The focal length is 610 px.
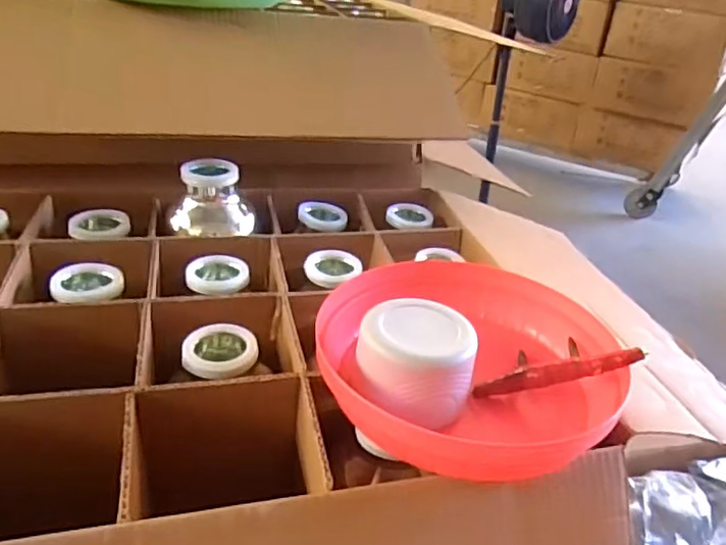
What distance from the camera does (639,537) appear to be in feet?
2.553

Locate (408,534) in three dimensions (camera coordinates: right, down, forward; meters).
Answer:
(0.029, 0.163, 0.380)

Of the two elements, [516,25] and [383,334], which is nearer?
[383,334]

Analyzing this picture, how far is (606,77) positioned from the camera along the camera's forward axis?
2.514m

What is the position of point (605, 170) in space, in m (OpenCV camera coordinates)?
(1.045, -0.435, 2.531)

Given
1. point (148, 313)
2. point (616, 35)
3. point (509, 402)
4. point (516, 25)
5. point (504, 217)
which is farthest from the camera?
point (616, 35)

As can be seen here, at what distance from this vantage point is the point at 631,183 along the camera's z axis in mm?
2541

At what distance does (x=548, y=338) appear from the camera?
20.40 inches

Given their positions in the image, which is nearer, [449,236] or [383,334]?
[383,334]

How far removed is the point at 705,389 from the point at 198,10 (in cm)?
75.6

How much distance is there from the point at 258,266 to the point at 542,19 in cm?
170.3

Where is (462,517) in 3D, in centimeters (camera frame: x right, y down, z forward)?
(6.5, 15.8, 39.0)

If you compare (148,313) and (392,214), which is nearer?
(148,313)

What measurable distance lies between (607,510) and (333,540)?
192 mm

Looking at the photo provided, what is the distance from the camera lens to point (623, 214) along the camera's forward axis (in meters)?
2.584

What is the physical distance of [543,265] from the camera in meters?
0.768

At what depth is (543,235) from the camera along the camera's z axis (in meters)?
0.832

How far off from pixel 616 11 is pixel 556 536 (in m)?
2.580

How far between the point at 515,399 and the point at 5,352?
0.413 metres

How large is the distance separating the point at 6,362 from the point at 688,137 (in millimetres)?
2608

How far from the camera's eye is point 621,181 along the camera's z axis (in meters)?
2.541

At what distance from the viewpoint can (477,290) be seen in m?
0.537

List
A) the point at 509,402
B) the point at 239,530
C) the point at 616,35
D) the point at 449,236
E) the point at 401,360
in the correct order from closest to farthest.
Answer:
the point at 239,530 < the point at 401,360 < the point at 509,402 < the point at 449,236 < the point at 616,35
